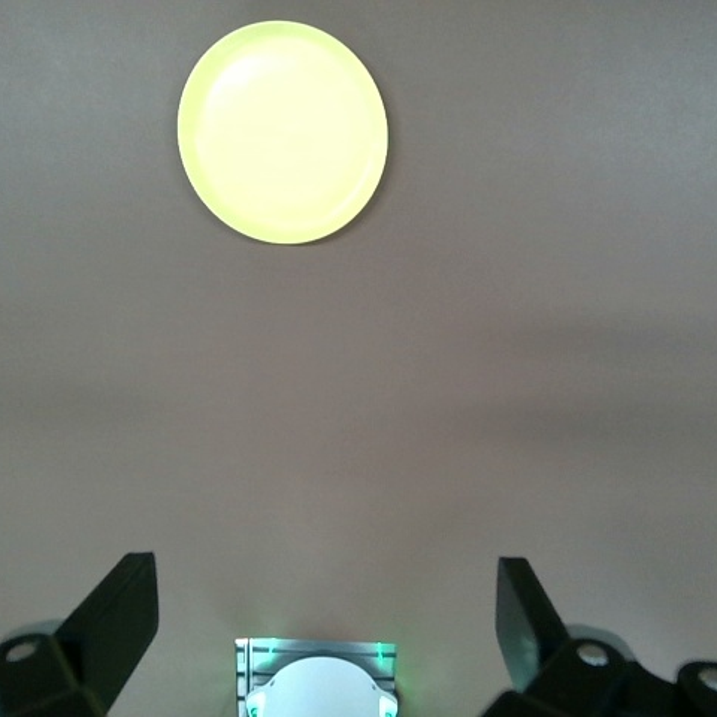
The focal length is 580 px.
* **finger alignment to the yellow plate at pixel (283, 132):** left: 0.06 m, up: 0.22 m
* **end effector to the yellow plate at pixel (283, 132) axial:** 0.38 m
